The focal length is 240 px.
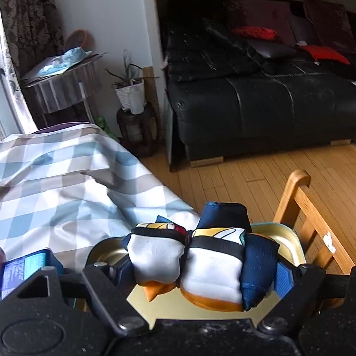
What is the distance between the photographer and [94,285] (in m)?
0.073

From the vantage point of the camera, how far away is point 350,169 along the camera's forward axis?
989mm

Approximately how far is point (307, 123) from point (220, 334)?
115.9cm

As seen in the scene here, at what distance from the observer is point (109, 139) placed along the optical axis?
70.6cm

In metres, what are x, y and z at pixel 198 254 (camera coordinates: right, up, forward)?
(0.009, -0.036, 0.113)

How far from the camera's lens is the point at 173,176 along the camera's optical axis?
3.676 feet

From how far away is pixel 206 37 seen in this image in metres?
1.090

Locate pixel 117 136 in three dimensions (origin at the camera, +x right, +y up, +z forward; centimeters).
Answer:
(-32.2, 22.1, 126.8)

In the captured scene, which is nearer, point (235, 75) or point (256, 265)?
point (256, 265)

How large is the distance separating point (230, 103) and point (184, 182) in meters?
0.391

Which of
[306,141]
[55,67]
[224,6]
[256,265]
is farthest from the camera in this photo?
[224,6]

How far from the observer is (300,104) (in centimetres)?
94.9

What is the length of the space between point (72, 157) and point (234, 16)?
1855 millimetres

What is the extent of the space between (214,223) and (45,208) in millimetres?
456

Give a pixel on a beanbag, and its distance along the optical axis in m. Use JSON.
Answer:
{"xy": [199, 265], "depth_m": 0.110}

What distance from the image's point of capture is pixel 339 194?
0.883m

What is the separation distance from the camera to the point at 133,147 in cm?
127.4

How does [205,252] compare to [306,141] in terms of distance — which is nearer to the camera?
[205,252]
